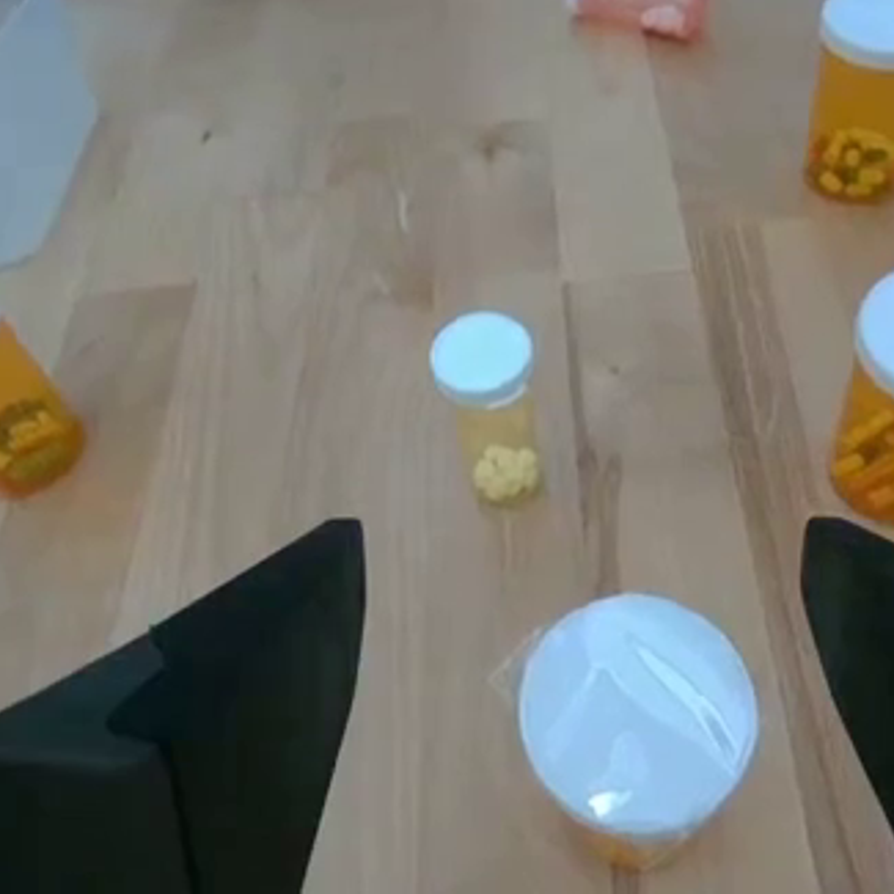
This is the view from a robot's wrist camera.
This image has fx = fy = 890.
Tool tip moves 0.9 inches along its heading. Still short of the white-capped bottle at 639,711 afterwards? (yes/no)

yes

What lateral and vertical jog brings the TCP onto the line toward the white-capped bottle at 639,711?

right 0.6 inches / down 2.2 inches

